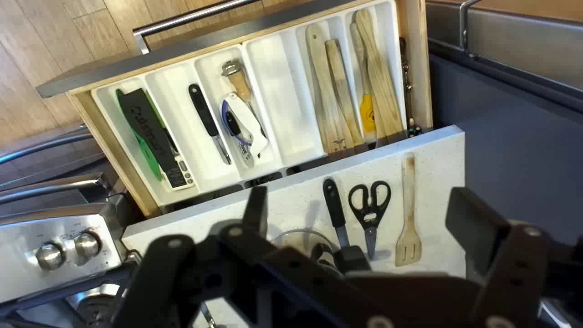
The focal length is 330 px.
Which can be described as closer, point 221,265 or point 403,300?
point 403,300

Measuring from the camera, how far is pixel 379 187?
0.65 meters

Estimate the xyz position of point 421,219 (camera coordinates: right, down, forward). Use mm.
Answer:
(269, 115, 704)

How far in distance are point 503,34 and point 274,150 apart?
446mm

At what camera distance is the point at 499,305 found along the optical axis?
7.5 cm

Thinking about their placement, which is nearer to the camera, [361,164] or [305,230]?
[361,164]

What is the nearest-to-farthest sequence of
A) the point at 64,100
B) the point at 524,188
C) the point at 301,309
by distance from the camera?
the point at 301,309 < the point at 524,188 < the point at 64,100

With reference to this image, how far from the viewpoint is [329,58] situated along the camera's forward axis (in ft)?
2.08

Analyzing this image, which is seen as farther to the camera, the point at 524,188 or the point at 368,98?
the point at 368,98

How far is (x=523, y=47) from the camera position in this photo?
45.4cm

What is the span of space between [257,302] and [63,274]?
675mm

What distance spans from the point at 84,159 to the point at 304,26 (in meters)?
1.19

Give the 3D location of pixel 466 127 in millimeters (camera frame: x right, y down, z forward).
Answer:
(311, -68, 603)

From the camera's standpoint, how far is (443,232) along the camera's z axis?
730 mm

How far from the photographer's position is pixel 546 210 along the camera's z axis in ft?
1.59

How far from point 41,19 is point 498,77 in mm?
1485

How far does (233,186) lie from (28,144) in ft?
4.05

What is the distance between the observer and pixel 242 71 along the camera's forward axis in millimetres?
642

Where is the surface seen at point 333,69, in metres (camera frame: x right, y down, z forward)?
(0.075, -0.185, 0.642)

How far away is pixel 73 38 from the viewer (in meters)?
1.26

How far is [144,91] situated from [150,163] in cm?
14.7

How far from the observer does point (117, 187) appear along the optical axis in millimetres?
696

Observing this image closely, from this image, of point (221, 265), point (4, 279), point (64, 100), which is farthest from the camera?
point (64, 100)
